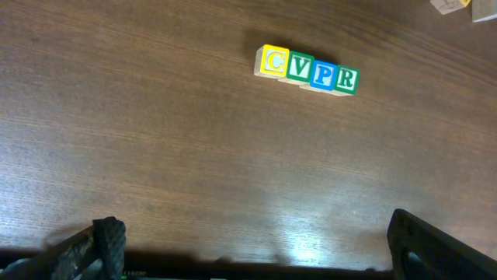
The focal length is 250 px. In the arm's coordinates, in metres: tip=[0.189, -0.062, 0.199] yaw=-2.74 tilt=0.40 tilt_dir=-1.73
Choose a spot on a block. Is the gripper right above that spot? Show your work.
Block: at (272, 57)
Where the gripper would land: (209, 147)
Error right in the picture ≈ 0.066 m
Error up in the picture ≈ 0.101 m
Picture right, in the arm's axes = (cos(yaw), sin(yaw)) = (cos(-2.74), sin(-2.74)) = (-0.920, -0.391)
Picture up, in the arm's axes = (-sin(yaw), cos(yaw)) = (0.391, -0.920)
Move = error right × picture right + error up × picture up = 0.066 × (-0.920, -0.391) + 0.101 × (0.391, -0.920) = (-0.021, -0.119) m
New position = tip + move = (0.189, -0.062) + (-0.021, -0.119) = (0.168, -0.181) m
Length of the move = √((-0.021)² + (-0.119)²) = 0.121 m
Lined up (within 0.02 m)? 0.121 ≥ 0.02, so no
